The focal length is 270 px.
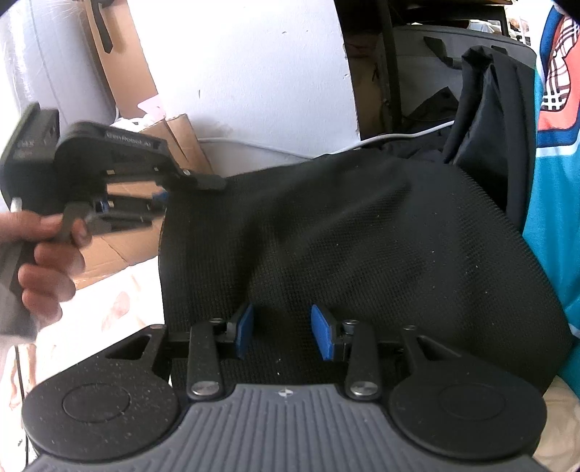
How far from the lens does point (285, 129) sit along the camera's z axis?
0.328 meters

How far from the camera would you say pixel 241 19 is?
234 millimetres

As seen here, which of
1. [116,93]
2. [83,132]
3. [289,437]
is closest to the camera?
[289,437]

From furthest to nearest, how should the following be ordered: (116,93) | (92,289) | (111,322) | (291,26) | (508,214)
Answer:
(116,93) > (92,289) > (111,322) > (291,26) > (508,214)

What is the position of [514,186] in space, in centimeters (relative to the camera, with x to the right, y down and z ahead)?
(16.8, -4.4, 14.2)

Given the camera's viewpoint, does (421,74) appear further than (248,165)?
Yes

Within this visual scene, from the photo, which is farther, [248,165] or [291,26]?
[248,165]

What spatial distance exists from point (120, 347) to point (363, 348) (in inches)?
3.00

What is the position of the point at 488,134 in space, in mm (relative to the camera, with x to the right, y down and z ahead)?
(184, -102, 180)

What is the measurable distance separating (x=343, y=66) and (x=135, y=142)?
0.270m

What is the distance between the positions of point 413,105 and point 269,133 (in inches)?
12.87

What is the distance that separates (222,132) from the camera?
1.050ft

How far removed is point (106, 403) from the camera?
4.2 centimetres

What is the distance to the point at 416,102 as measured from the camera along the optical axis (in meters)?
0.438

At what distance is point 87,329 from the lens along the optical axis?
1.052 ft

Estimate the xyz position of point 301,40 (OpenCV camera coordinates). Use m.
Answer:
(0.017, -0.251, 0.259)

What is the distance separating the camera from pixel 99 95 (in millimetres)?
502

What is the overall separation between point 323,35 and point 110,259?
19.68 inches

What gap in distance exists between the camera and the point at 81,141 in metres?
0.131

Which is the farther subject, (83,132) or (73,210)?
(73,210)

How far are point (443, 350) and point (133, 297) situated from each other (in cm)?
39.9

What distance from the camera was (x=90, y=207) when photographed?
174 mm

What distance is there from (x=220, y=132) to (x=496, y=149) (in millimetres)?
316
